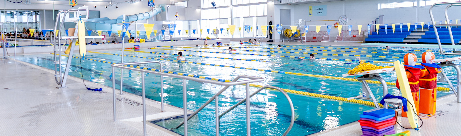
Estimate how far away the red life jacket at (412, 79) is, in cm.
354.9
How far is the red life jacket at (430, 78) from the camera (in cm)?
371.3
